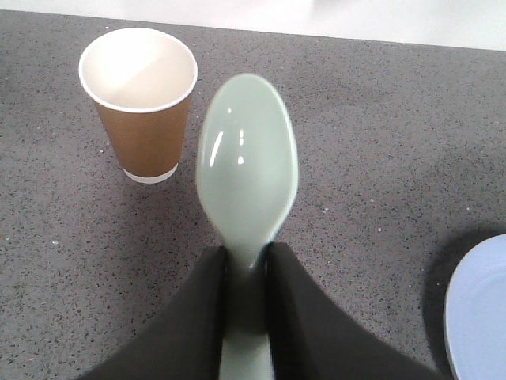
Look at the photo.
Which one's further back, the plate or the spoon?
The plate.
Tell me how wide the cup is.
3.3 in.
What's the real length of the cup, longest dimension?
4.9 in.
